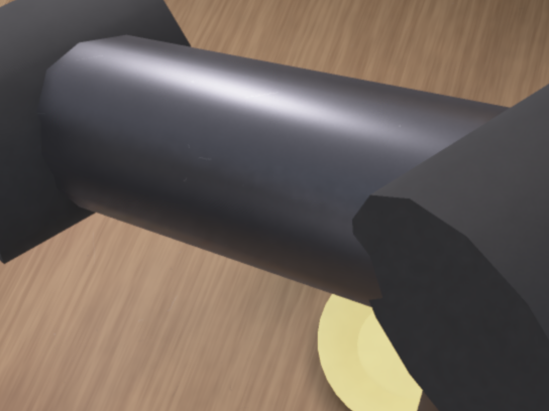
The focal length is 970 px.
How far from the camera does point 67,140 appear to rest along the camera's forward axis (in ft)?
1.175

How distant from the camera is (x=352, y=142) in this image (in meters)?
0.287

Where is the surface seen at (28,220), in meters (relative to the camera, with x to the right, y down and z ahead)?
(-0.095, 0.006, 0.379)

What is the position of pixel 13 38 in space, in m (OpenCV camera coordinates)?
(-0.100, -0.064, 0.373)

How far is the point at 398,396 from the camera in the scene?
827mm

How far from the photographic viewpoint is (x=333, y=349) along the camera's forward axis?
0.837 meters

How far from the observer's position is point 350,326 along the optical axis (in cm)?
85.4

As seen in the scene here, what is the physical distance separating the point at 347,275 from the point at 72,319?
0.606 m

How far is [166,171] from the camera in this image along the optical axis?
1.079 ft

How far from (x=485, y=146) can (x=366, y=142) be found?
0.044 meters

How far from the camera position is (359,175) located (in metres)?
0.283

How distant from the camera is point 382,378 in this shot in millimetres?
835

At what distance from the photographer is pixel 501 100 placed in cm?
99.5

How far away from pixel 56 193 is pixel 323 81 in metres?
0.124

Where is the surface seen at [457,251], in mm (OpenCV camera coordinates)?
(44, 11, 233)
